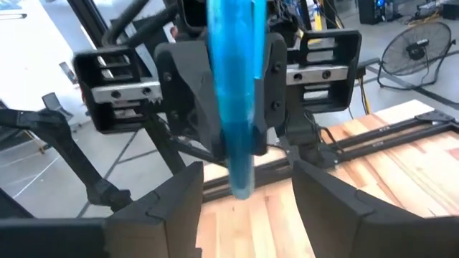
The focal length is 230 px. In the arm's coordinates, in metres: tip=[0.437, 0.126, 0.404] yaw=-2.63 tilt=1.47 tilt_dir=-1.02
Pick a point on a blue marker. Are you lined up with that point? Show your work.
Blue marker: pixel (234, 100)
Where the gripper would land if lowered vertically: (249, 170)
Error right in the image: about 0.007 m (measured parallel to the ground, though from here the point appears left of the landing spot)
Error up in the image: about -0.021 m (measured parallel to the ground, though from here the point appears above the landing spot)
Image right, in the arm's axes = (cos(yaw), sin(yaw)) = (cos(-2.63), sin(-2.63)) = (-0.872, -0.490)
Image up, in the arm's axes = (-sin(yaw), cos(yaw)) = (0.490, -0.872)
Move = error right * image right + error up * image up = 0.007 * (-0.872, -0.490) + (-0.021) * (0.490, -0.872) = (-0.016, 0.015) m
New position = tip + move = (0.437, 0.126) + (-0.016, 0.015) = (0.421, 0.141) m
Distance to move = sqrt((-0.016)^2 + 0.015^2) = 0.022 m
Lined up (within 0.02 m)? 0.022 >= 0.02, so no
